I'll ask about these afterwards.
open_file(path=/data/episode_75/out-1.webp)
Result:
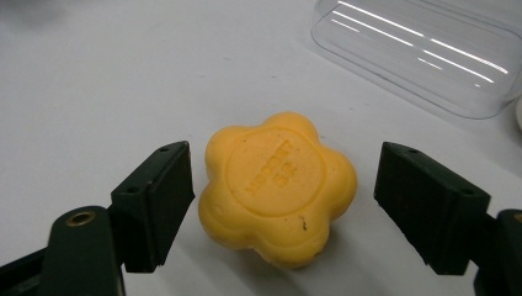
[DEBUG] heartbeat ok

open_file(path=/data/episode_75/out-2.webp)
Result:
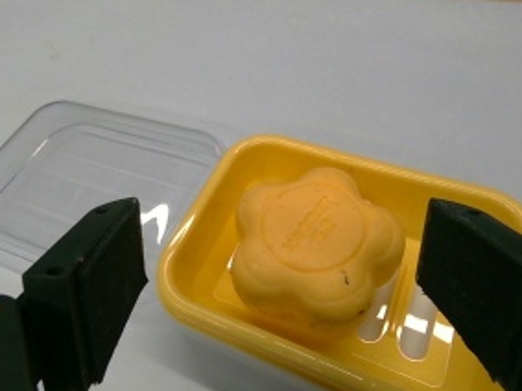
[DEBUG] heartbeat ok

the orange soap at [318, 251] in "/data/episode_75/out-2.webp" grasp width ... 0.060 m
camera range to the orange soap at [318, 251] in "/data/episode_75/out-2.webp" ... 0.137 m
